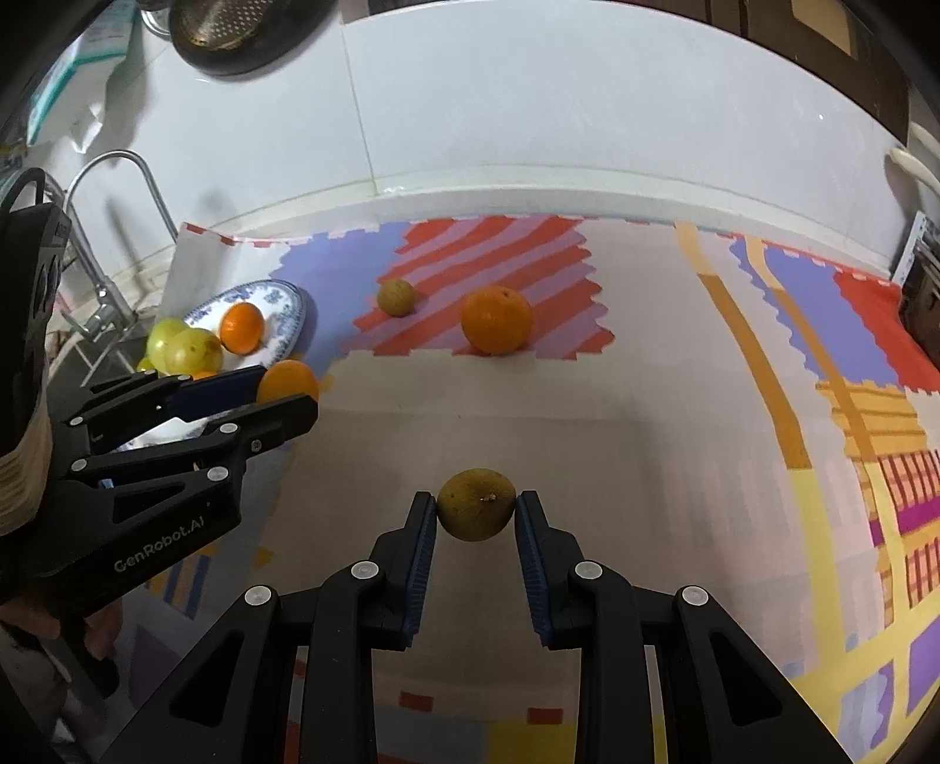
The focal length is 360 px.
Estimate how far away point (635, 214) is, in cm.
30.3
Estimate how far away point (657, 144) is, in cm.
25.0
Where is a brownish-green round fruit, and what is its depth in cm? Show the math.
Position in the image: (477, 499)
Edges: (458, 538), (492, 470)
Size in the image = √((492 - 458)² + (538 - 470)²) = 76 px
Real size ≈ 2.6 cm
Distance = focal length · real size / size in the image = 360 · 2.6 / 76 = 12.3 cm
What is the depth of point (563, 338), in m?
0.22
